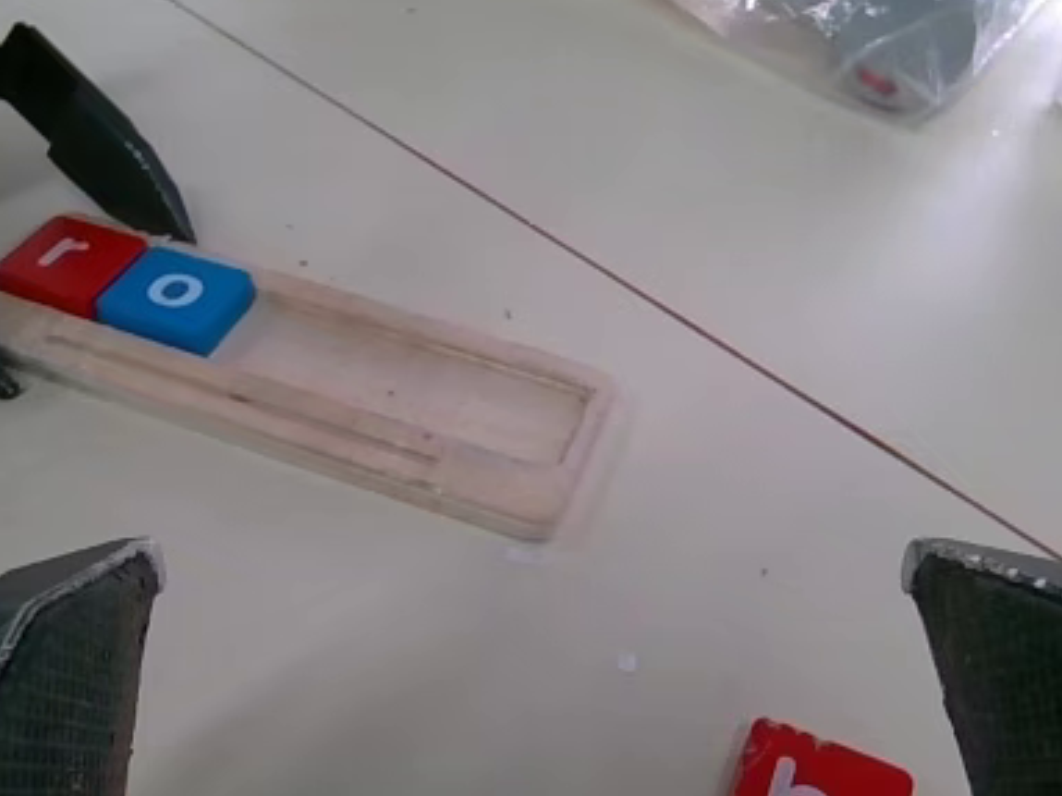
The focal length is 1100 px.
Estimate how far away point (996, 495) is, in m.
0.27
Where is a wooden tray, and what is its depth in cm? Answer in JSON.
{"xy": [456, 422], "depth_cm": 26.2}
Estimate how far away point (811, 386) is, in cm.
28.8
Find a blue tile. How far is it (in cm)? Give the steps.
Location: (178, 300)
Edge pixels: (120, 279), (238, 319)
Span in pixels = √((238 - 120)² + (319 - 279)²) = 125 px
Real span ≈ 3.1 cm
Depth = focal length · real span / span in pixels = 1100 · 3.1 / 125 = 27.3 cm
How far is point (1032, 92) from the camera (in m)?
0.43
